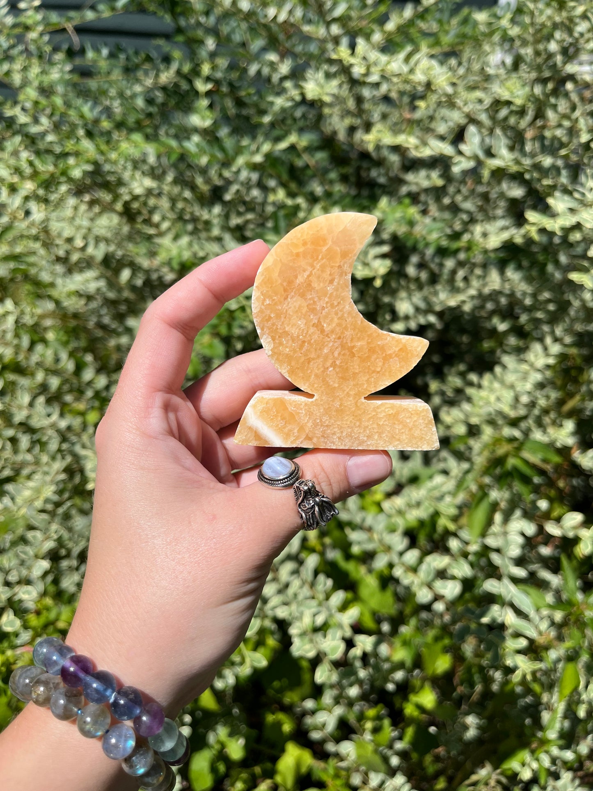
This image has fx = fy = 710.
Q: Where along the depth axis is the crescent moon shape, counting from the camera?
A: 249 millimetres
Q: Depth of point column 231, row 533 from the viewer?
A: 227 millimetres
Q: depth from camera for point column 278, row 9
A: 326 millimetres
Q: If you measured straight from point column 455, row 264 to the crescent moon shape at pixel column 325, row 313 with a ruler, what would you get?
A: 149 millimetres
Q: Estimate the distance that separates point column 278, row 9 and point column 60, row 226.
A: 143 millimetres
